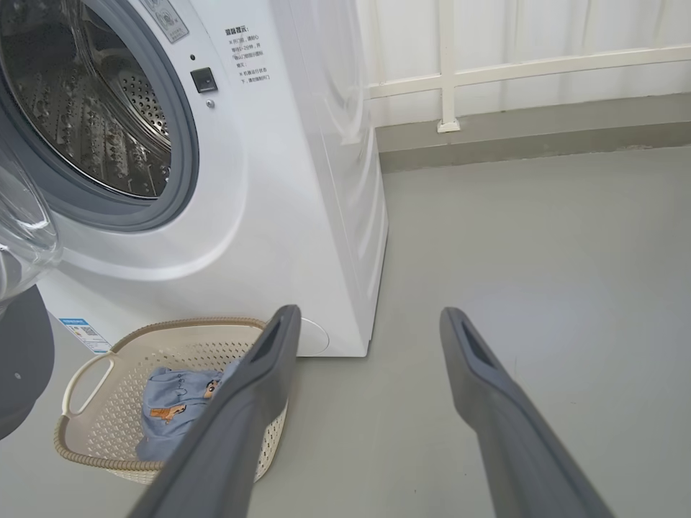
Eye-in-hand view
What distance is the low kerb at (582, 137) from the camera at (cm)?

96.2 centimetres.

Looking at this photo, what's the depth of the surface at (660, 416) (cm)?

42.7 centimetres.

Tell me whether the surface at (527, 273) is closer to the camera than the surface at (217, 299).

No.

